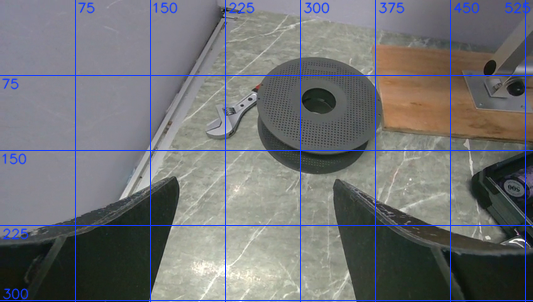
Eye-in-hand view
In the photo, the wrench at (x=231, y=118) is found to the left of the gripper.
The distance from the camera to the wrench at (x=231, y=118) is 48.2 cm.
